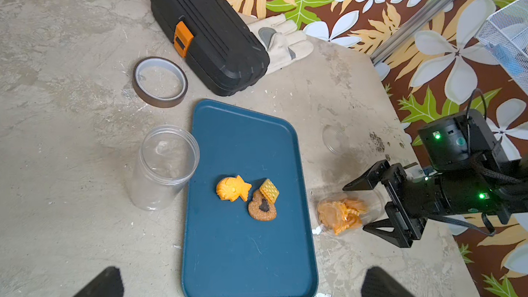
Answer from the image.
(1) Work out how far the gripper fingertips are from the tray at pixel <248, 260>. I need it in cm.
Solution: Close to 29.7 cm.
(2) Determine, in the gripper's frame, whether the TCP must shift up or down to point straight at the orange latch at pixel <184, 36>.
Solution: Move the gripper up.
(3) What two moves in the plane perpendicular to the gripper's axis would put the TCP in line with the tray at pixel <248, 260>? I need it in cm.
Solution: Shift 0.8 cm right and 22.6 cm down.
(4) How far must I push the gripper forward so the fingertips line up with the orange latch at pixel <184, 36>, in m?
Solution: Approximately 0.412 m.
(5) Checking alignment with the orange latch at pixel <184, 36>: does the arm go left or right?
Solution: Left, I think.
